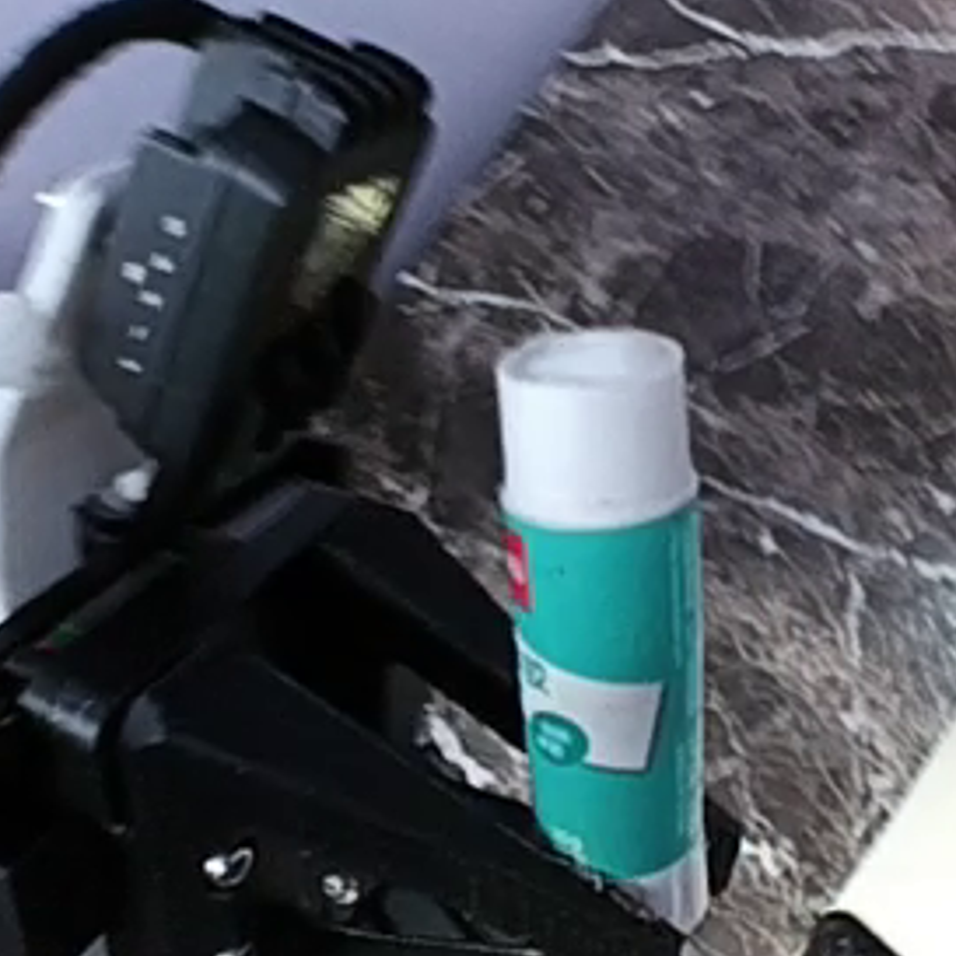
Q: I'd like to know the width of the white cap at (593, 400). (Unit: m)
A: Close to 0.020 m.
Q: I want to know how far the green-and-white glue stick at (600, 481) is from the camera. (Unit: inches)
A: 5.0 in, roughly.
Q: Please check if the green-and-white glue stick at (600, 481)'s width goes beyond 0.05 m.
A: No.
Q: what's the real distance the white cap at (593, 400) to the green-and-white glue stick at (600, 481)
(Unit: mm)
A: Approximately 9 mm.
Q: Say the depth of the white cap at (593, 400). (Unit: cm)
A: That's 12.6 cm.
